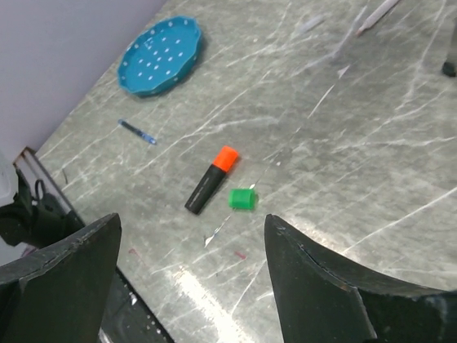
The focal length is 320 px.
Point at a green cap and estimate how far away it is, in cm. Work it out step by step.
Location: (241, 198)
Edges: (228, 199), (255, 199)
Span in pixels = 255 - 228 = 27 px
True span ≈ 3.4 cm
Distance from the camera = focal length × true span / span in pixels = 320 × 3.4 / 27 = 40.3 cm
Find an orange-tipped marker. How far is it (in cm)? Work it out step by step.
Location: (215, 175)
Edges: (190, 211), (232, 149)
Span in pixels = √((232 - 190)² + (211 - 149)²) = 75 px
True span ≈ 10.5 cm
Distance from the camera = focal length × true span / span in pixels = 320 × 10.5 / 75 = 44.8 cm
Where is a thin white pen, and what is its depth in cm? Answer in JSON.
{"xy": [390, 5], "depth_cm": 45.6}
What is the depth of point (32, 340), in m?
0.076
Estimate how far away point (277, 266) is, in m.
0.123
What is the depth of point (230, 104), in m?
0.514
